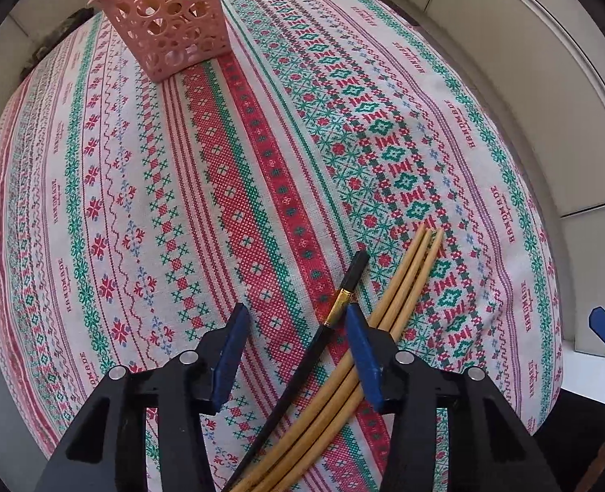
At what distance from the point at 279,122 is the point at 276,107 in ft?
0.038

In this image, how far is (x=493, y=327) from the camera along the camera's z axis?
4.78 inches

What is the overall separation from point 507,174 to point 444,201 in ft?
0.238

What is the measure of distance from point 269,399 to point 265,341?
0.034 metres

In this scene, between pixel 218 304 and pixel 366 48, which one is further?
pixel 366 48

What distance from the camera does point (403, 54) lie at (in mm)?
147

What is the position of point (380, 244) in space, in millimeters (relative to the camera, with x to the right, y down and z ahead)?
(41, -1, 127)

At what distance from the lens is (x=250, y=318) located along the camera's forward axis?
120mm

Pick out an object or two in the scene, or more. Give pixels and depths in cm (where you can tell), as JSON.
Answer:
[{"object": "patterned tablecloth", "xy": [218, 187], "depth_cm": 13.0}, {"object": "black chopstick", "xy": [339, 301], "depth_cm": 12.0}, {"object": "pink perforated holder", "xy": [169, 25]}]

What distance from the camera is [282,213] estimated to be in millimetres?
128

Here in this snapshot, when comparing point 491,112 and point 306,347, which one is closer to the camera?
point 306,347

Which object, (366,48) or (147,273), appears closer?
(147,273)

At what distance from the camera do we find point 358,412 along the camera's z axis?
115mm

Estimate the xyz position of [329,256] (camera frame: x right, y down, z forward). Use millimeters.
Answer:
(14, 5, 126)

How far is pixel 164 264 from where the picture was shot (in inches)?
4.87

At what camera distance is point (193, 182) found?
0.130 meters

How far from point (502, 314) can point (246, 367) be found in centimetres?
16.3

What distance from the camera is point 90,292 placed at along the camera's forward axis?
0.119 m
